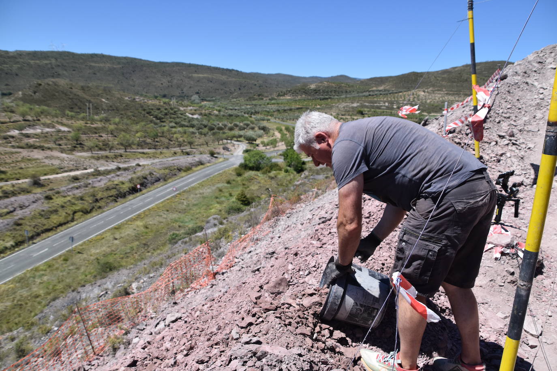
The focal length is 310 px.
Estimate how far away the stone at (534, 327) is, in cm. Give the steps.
Edge pixels: (532, 316), (532, 335)
Real span ≈ 17.5 cm
Span in pixels = 335 - 316 = 19 px
Distance from the camera = focal length * real span / span in pixels = 310 * 17.5 / 19 = 285.5 cm
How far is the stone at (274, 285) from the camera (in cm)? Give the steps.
Edge pixels: (264, 289), (287, 280)
Real span ≈ 27.1 cm
Span in pixels = sqrt((287 - 264)^2 + (289 - 280)^2) = 25 px
Distance from the camera = focal length * real span / span in pixels = 310 * 27.1 / 25 = 336.0 cm
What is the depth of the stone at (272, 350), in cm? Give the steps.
Edge pixels: (260, 347), (289, 352)
Real span ≈ 23.1 cm
Span in pixels = sqrt((289 - 260)^2 + (352 - 347)^2) = 29 px
Distance from the camera = focal length * real span / span in pixels = 310 * 23.1 / 29 = 246.9 cm
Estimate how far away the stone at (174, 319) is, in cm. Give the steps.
Edge pixels: (164, 322), (181, 313)
Real span ≈ 24.5 cm
Span in pixels = sqrt((181 - 164)^2 + (322 - 313)^2) = 19 px
Distance from the camera = focal length * real span / span in pixels = 310 * 24.5 / 19 = 399.7 cm
